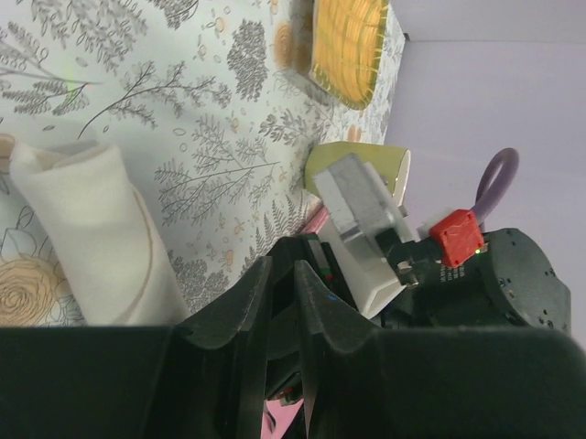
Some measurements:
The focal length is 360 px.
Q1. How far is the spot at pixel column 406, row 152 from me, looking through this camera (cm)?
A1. Somewhere near 39.4 centimetres.

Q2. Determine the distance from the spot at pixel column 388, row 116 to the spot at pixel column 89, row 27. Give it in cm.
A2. Best guess: 69.5 centimetres.

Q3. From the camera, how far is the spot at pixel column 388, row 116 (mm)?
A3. It's about 775 millimetres away.

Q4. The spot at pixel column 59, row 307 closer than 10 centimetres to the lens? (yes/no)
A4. no

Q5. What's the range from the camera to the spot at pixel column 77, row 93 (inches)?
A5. Somewhere near 6.8 inches.

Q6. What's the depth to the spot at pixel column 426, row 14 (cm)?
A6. Maybe 64.7 centimetres.

